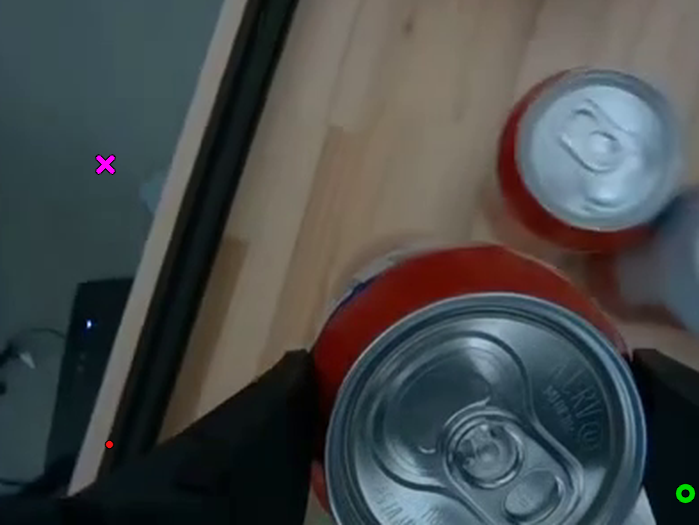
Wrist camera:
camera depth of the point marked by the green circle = 75 millimetres
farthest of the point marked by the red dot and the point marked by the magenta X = The point marked by the magenta X
